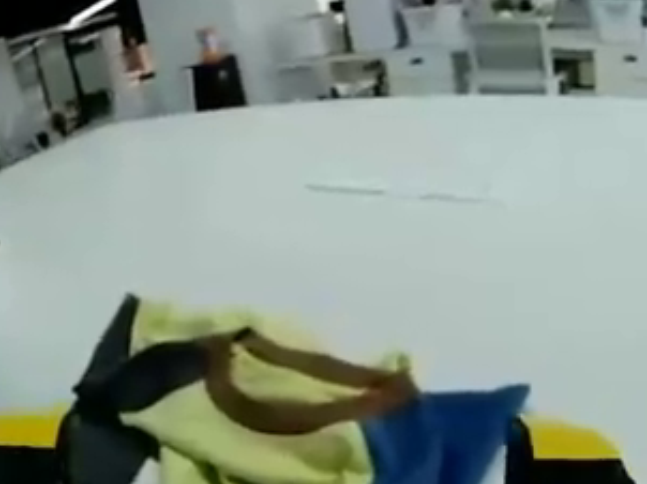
Q1. Need to know the nearer one: the surface at column 88, row 322 or the surface at column 600, row 358.
(A) the surface at column 88, row 322 (B) the surface at column 600, row 358
A1. (B)

Q2. What distance separates the surface at column 403, row 309 from the camera?
(A) 36 millimeters (B) 170 millimeters (C) 78 millimeters (D) 370 millimeters
A2. (D)

Q3. Estimate how far from the lens the surface at column 196, row 442 is.
(A) 248 millimeters (B) 906 millimeters (C) 474 millimeters (D) 1731 millimeters
A3. (A)

Q4. Find the distance between the surface at column 37, row 448 and the camera.
(A) 323 millimeters (B) 157 millimeters (C) 76 millimeters
A4. (C)

Q5. The surface at column 153, row 142 is less than 500 millimeters from camera, true?
(A) Yes (B) No
A5. (B)

Q6. What is the distance between the camera and the surface at column 221, row 425?
(A) 390 millimeters (B) 254 millimeters
A6. (B)

Q7. How far from the surface at column 600, row 358 is the surface at column 221, row 425?
(A) 170 millimeters (B) 256 millimeters
A7. (B)

